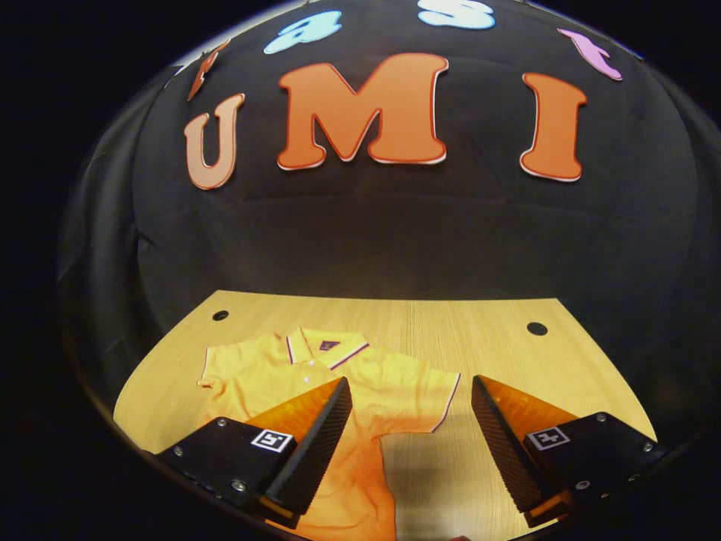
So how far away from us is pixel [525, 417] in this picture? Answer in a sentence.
The range from the camera to pixel [525, 417] is 0.071 meters.
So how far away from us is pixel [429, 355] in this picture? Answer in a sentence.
The range from the camera to pixel [429, 355] is 0.392 meters.
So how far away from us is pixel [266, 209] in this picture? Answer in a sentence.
The range from the camera to pixel [266, 209] is 0.535 meters.
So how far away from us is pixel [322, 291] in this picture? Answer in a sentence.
The range from the camera to pixel [322, 291] is 0.642 meters.
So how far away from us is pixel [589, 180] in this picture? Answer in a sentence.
The range from the camera to pixel [589, 180] is 0.315 meters.
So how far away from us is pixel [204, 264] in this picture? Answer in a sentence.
The range from the camera to pixel [204, 264] is 0.686 meters.
